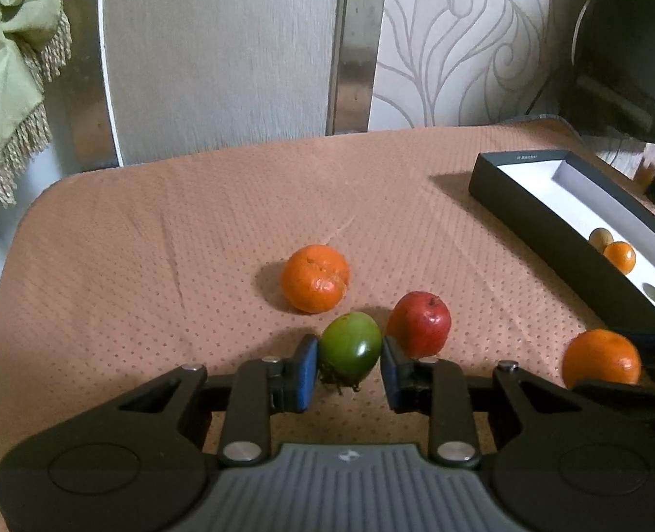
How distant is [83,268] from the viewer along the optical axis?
220mm

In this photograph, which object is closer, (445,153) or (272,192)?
(272,192)

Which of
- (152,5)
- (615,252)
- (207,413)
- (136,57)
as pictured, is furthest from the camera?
(136,57)

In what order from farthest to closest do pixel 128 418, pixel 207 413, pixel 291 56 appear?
pixel 291 56, pixel 207 413, pixel 128 418

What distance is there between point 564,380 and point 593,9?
733mm

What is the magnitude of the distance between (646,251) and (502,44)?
46.7 cm

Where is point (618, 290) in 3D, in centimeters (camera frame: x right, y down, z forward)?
(20.4, 1.9, 19.3)

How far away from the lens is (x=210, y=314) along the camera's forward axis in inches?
7.99

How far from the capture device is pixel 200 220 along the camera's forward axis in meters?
0.269

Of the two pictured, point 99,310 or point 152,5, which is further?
point 152,5

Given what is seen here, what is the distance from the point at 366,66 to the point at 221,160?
0.756 feet

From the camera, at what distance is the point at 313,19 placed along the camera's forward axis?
361mm

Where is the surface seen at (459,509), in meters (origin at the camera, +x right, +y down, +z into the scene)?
(0.019, 0.037, 0.043)

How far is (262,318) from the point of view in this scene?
20.4cm

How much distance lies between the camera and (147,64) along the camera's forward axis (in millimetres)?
325

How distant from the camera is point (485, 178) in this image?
11.78 inches

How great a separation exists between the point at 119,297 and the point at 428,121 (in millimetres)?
569

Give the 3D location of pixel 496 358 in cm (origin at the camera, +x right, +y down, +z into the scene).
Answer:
(9.8, 5.4, 19.0)

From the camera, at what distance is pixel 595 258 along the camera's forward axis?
0.685 ft

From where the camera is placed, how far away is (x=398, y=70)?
19.83 inches

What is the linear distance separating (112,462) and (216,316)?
15.3cm

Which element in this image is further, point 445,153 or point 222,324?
point 445,153

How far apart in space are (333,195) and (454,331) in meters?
0.156
